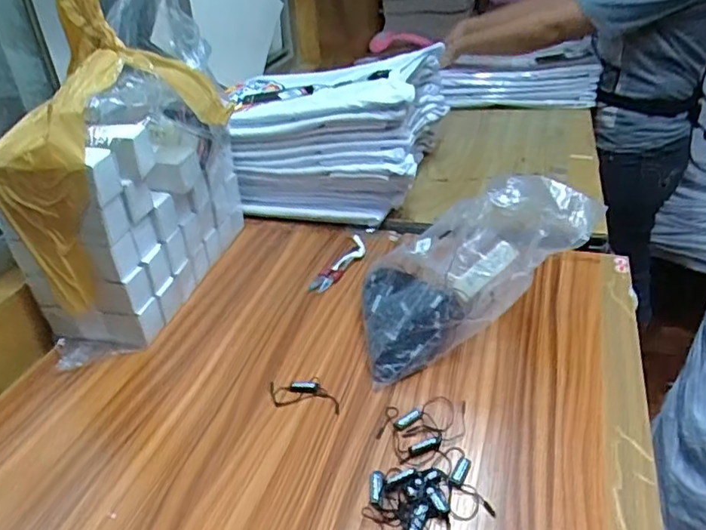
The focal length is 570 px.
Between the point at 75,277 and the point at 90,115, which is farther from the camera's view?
the point at 75,277

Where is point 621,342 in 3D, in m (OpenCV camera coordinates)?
(0.277, 0.080, 0.595)

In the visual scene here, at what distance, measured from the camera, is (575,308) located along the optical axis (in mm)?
645

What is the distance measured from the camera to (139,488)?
0.47 m

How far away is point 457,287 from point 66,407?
0.42m

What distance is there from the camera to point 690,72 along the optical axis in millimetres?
1144

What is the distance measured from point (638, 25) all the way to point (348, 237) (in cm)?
66.9

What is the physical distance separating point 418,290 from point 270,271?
0.737 feet

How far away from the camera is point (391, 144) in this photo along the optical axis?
74.2 centimetres

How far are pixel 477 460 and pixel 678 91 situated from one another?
1.03 meters

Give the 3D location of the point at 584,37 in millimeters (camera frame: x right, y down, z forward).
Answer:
(460, -453, 1144)

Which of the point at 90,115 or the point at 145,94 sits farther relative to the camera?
the point at 145,94

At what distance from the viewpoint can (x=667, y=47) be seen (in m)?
1.05

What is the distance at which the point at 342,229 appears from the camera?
811mm

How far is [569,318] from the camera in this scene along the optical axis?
63.3cm

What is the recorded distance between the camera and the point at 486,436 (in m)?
0.50

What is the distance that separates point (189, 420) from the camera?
523 millimetres

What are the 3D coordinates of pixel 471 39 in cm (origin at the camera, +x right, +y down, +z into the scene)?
(25.1, -47.9, 121.6)

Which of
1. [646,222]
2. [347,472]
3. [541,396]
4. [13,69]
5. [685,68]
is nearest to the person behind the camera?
[347,472]

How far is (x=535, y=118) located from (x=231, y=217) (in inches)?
27.07

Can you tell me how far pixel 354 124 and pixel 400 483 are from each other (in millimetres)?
455

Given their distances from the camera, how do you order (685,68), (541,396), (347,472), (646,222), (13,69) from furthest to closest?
(646,222), (685,68), (13,69), (541,396), (347,472)

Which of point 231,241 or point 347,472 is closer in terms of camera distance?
point 347,472
